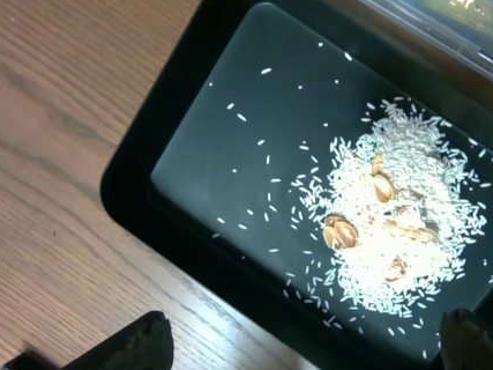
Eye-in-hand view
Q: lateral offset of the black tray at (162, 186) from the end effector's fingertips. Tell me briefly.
4.2 in left.
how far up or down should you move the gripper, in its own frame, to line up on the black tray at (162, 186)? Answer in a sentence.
The up/down offset of the black tray at (162, 186) from the tool axis, in the end effector's frame, is 1.8 in down.
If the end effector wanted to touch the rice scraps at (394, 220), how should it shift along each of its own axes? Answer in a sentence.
It's 2.5 in right, 2.1 in down and 5.9 in forward in the gripper's frame.
